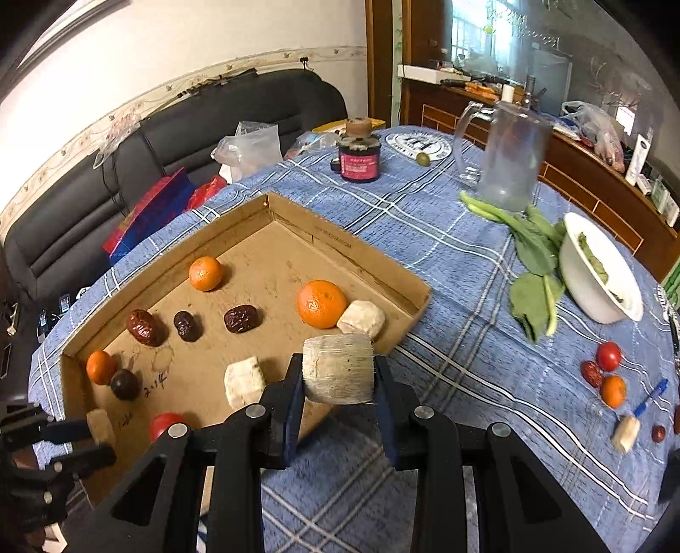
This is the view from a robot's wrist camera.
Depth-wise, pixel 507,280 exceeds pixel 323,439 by 0.072 meters.
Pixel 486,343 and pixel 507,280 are 0.080 meters apart.
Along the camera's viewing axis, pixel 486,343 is 0.185 meters out.
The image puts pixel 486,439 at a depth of 0.063 meters.
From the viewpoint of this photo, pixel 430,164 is 0.368 meters away.
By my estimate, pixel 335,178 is 0.347 meters from the camera.
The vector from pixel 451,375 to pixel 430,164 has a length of 0.341 meters.
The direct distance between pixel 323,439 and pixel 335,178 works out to 0.325 meters.
